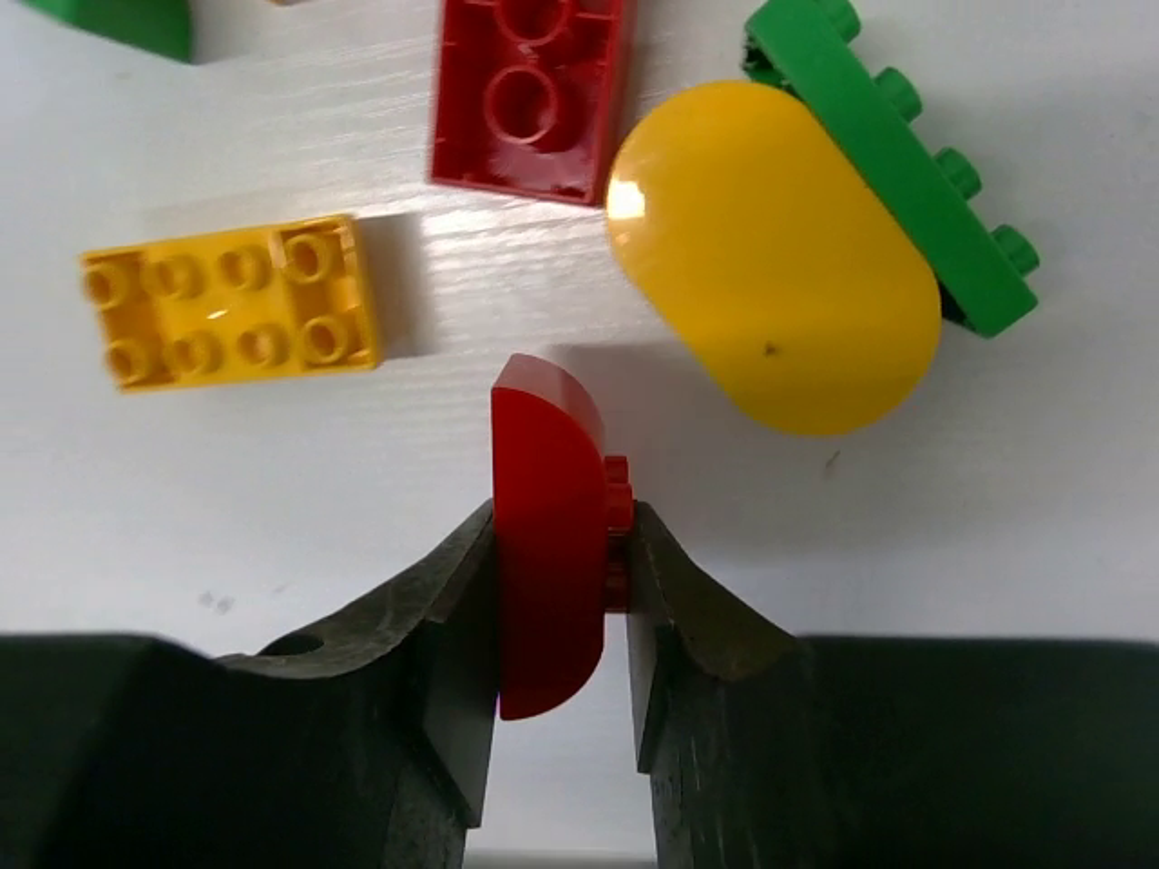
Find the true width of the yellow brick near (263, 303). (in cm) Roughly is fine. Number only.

3

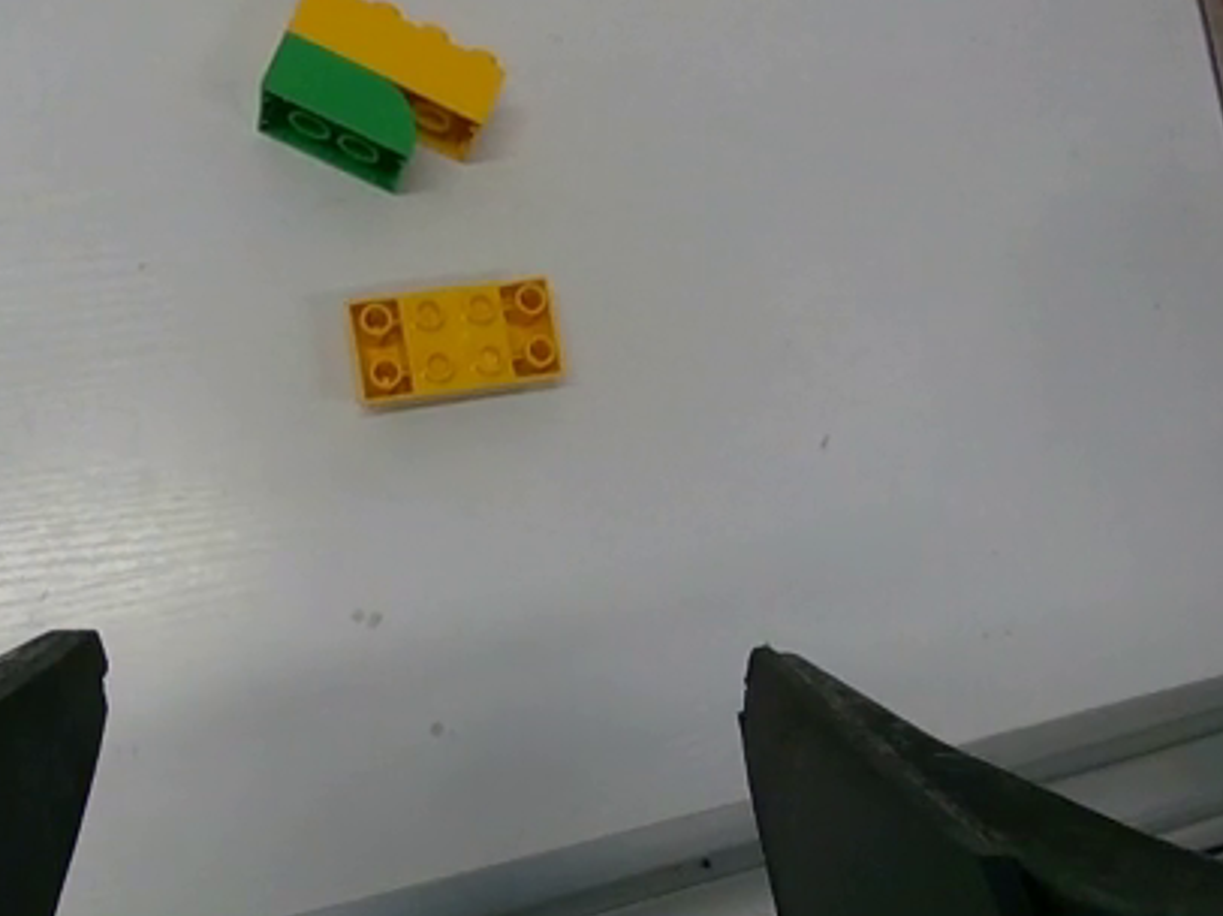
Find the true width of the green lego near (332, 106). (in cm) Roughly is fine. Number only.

5

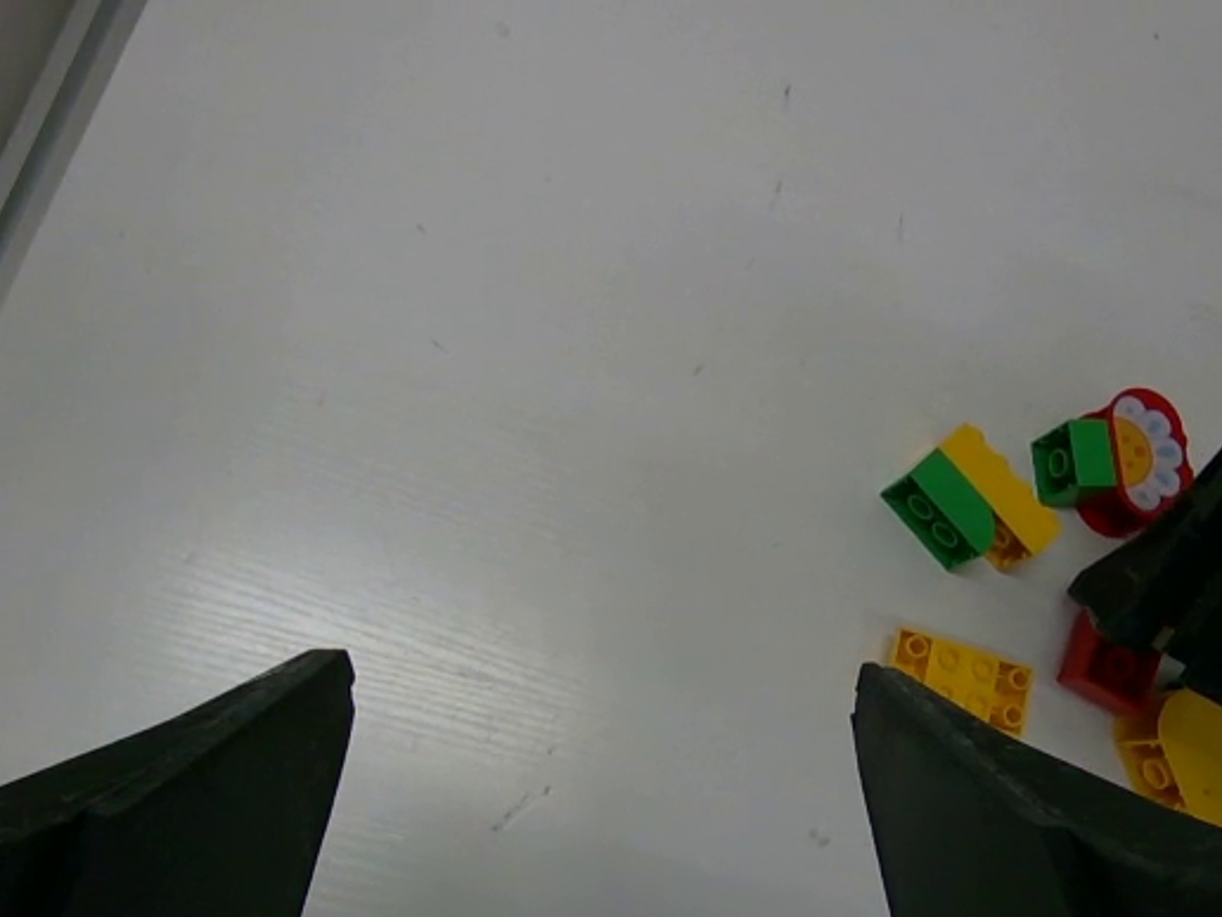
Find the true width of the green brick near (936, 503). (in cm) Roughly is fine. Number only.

5

